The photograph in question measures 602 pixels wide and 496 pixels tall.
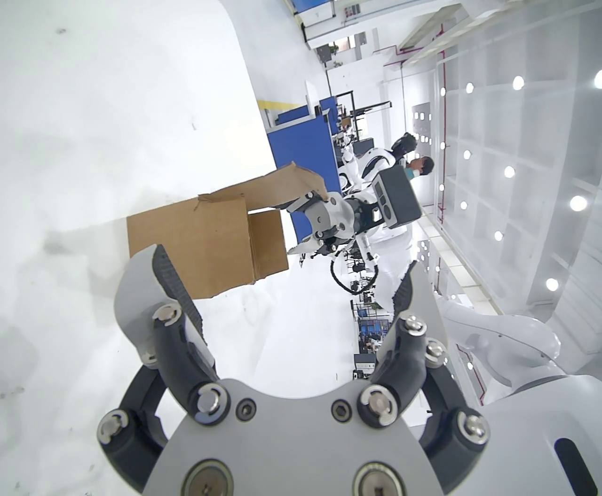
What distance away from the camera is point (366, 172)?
2222 millimetres

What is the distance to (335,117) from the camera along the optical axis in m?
2.657

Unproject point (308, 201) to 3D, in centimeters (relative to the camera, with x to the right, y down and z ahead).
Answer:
(2.2, -7.2, 31.5)

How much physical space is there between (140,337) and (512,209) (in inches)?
332.86

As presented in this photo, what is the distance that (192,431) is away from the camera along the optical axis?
0.175 feet

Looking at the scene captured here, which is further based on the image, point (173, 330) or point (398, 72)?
point (398, 72)

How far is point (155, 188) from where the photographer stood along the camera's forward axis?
0.230m

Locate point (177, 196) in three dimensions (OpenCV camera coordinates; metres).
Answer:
(-0.134, -0.067, 0.257)

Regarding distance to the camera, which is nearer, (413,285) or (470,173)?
(413,285)

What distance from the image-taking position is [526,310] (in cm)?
620.4

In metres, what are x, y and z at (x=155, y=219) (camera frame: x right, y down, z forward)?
(-0.120, -0.030, 0.194)

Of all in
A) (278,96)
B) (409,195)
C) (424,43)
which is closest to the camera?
(409,195)

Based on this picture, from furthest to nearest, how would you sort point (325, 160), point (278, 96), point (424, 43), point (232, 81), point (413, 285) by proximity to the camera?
1. point (424, 43)
2. point (278, 96)
3. point (325, 160)
4. point (232, 81)
5. point (413, 285)

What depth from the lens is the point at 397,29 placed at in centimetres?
553.7

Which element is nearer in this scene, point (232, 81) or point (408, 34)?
point (232, 81)

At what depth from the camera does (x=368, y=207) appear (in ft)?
1.123

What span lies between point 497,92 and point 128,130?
26.863ft

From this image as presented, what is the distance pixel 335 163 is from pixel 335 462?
1.110 m

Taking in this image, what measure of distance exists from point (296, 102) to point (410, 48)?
4.606 metres

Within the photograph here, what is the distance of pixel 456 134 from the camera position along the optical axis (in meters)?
6.253

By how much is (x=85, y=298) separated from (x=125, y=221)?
72 mm

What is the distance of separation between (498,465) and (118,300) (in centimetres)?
44.2

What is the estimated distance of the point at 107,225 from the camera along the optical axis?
7.06 inches
